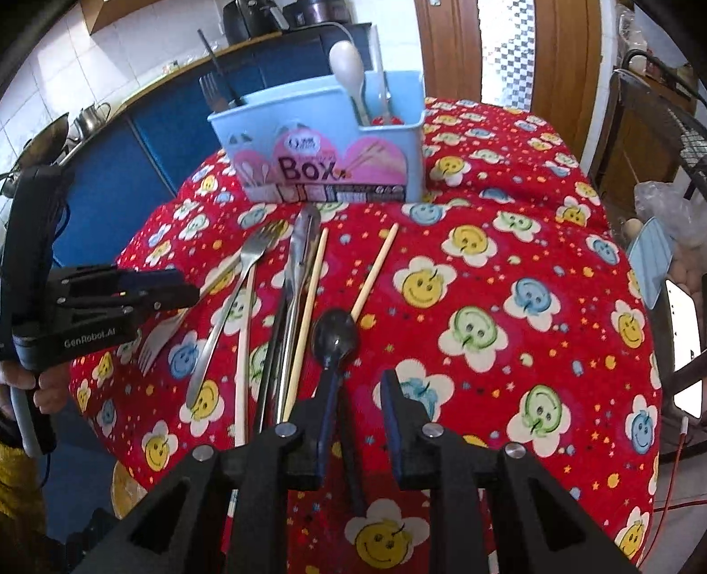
1. distance from camera to the black spoon at (335,339)? Reply in plain English.
The range from the camera to the black spoon at (335,339) is 14.7 cm.
2. Is it the case that the surface at (320,366) lies farther from the camera than the surface at (386,112)? Answer yes or no.
no
3. Please report the distance between the lens and the surface at (269,221). Reply in plain English.
As far as I can tell, the surface at (269,221) is 24.2 cm from the camera.
4. What's the front-to-back distance from the surface at (480,338) to the surface at (303,86), relative to the camera? Reply in plain English.
In this image, the surface at (303,86) is behind the surface at (480,338) by roughly 7.0 cm.
5. please estimate depth for the surface at (279,154)
Reply in plain English.
From where the picture was taken, the surface at (279,154) is about 21.2 cm away.
